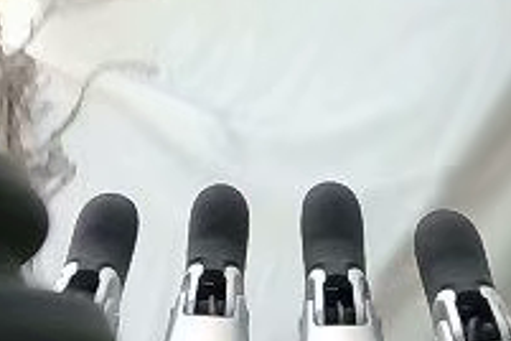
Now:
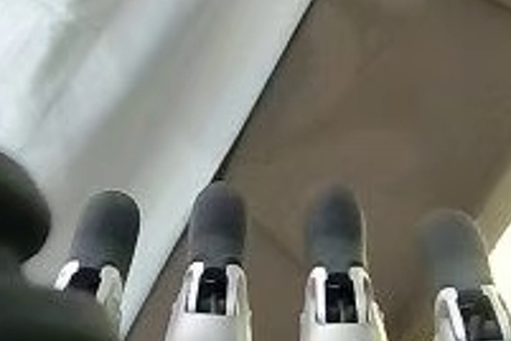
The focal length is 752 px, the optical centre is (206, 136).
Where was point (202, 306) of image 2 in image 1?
on the gripper
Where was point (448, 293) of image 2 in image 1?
on the gripper
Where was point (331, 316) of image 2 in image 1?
on the gripper
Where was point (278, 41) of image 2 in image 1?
out of view
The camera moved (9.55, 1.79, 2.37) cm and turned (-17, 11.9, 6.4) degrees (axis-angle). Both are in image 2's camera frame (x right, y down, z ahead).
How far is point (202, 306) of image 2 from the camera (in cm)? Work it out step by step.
In image 1: it moves with the camera, so can't triangulate
Estimated depth ≈ 15.2 cm
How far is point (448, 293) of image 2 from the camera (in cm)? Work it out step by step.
In image 1: it moves with the camera, so can't triangulate
Estimated depth ≈ 15.2 cm
